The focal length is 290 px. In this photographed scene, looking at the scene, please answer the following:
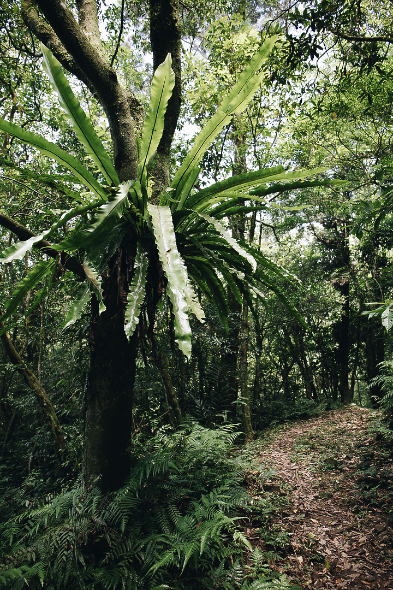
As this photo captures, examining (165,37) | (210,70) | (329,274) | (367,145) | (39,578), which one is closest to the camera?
(39,578)

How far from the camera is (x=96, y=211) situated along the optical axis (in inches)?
55.9

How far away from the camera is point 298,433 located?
478 centimetres

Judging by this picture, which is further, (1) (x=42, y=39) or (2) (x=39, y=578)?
(1) (x=42, y=39)

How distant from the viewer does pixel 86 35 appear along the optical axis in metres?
1.95

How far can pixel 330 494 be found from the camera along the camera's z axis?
2584mm

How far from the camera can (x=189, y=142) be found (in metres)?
4.87

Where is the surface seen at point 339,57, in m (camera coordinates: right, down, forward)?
(1.40, -2.32, 2.83)

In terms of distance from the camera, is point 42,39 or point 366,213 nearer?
point 42,39

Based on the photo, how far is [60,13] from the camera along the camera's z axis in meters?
1.65

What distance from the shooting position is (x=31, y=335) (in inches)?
207

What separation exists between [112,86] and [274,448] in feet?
14.1

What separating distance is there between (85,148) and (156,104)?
381 mm

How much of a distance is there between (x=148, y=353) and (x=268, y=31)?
145 inches

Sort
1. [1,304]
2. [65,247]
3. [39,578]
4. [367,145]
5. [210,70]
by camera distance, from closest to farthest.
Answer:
[65,247] < [39,578] < [1,304] < [210,70] < [367,145]

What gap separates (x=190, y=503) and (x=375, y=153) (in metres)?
5.86

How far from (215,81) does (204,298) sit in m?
4.14

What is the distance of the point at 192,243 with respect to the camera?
160 cm

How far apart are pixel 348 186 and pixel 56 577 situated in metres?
7.74

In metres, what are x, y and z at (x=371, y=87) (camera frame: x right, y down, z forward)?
(3.49, -4.14, 5.79)

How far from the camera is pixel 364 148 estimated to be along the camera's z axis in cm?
809

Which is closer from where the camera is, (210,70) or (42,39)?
(42,39)

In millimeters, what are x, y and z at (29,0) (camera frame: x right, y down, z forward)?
(-1276, -2242, 2213)
